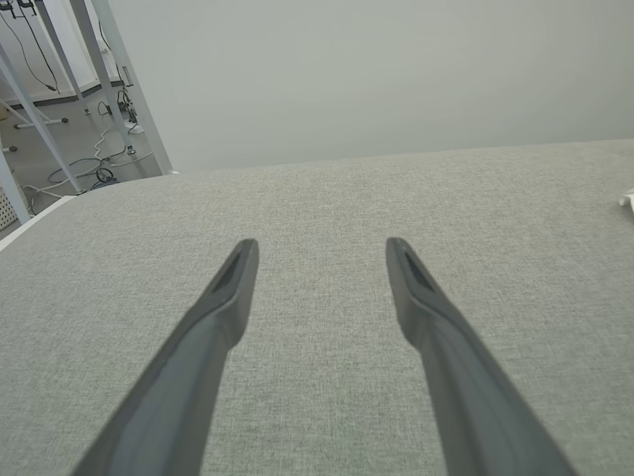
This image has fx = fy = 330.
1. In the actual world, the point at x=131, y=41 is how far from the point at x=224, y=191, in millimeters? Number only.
394
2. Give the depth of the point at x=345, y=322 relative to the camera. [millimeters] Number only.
195
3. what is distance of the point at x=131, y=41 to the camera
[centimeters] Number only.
51.5
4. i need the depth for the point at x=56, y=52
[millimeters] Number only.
1856
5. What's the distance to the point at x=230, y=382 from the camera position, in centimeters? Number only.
17.4
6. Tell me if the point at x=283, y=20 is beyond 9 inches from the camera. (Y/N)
Y
